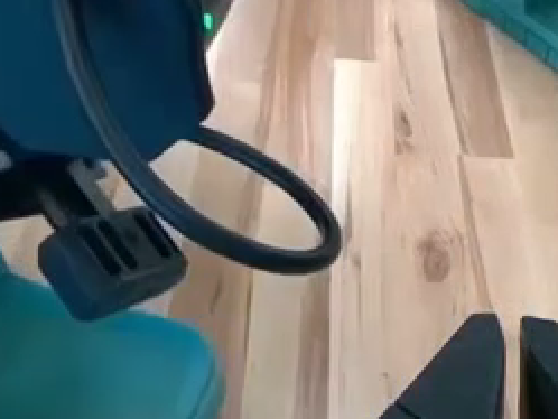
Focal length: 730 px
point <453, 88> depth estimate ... 57.7 cm
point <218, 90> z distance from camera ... 56.5 cm
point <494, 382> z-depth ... 7.8 cm
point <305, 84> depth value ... 57.4 cm
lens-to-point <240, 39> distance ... 60.8 cm
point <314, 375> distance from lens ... 41.0 cm
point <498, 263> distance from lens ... 45.8 cm
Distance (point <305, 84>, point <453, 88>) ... 11.8 cm
